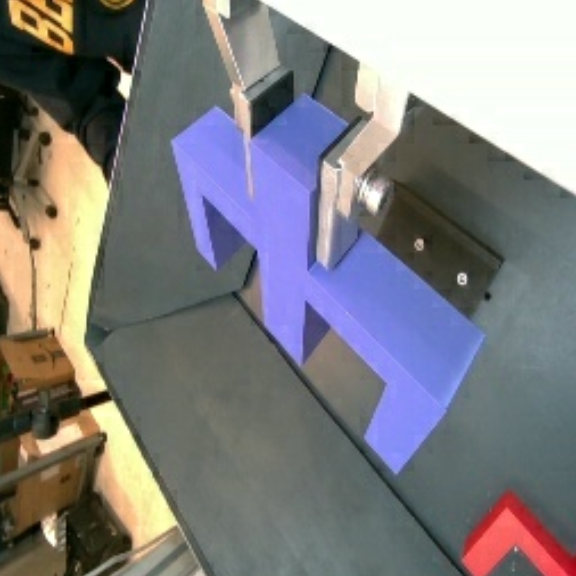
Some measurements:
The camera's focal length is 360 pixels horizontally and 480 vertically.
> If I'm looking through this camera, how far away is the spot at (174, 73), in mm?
Somewhere near 415 mm.
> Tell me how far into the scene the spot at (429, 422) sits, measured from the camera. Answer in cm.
The depth is 13 cm.
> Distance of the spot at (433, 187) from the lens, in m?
Estimated at 0.38 m.
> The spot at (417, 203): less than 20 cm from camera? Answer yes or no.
No
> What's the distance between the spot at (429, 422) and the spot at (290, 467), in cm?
Approximately 34 cm.
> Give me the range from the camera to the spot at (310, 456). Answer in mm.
Depth: 448 mm.
